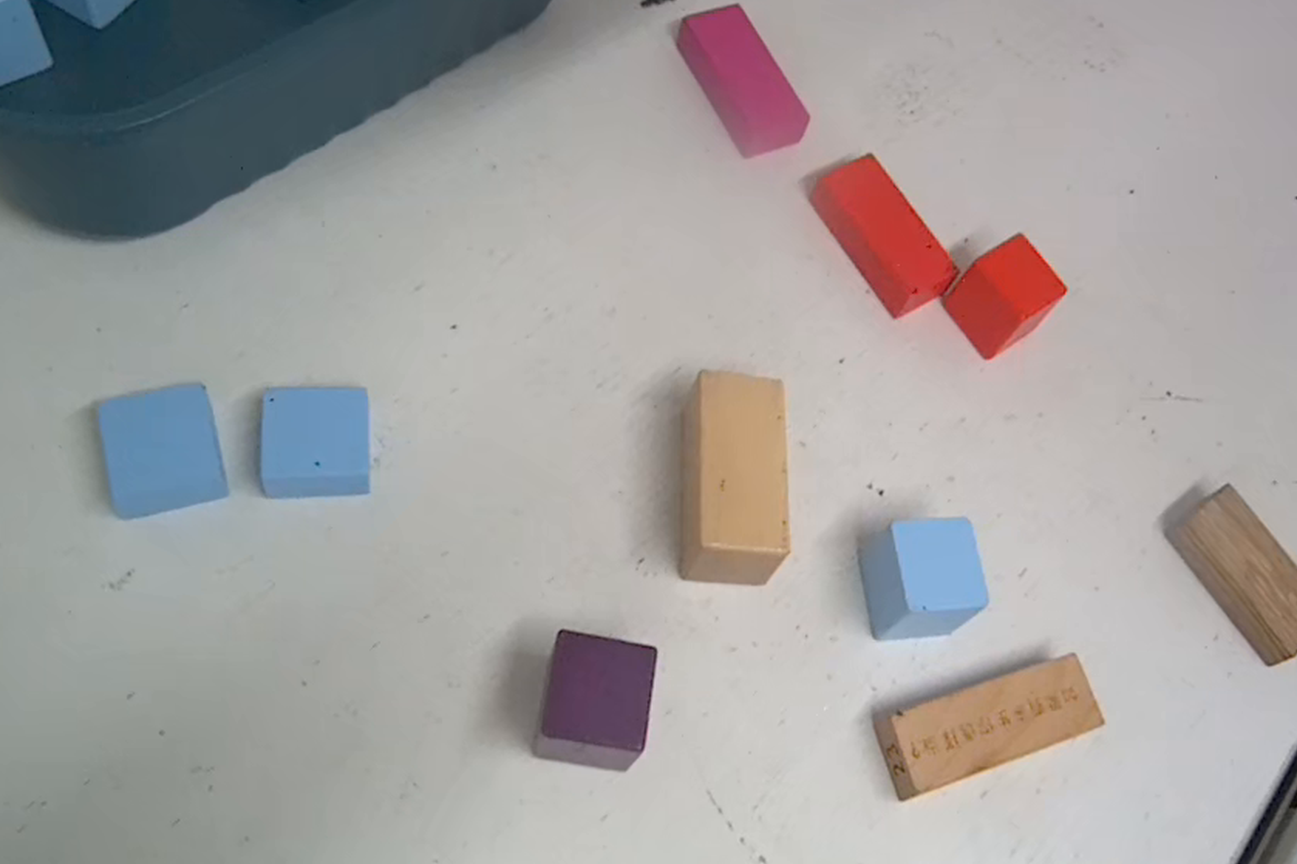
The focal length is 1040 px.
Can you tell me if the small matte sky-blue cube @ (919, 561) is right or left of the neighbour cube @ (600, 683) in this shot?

Right.

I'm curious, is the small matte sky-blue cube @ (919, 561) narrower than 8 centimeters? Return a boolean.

True

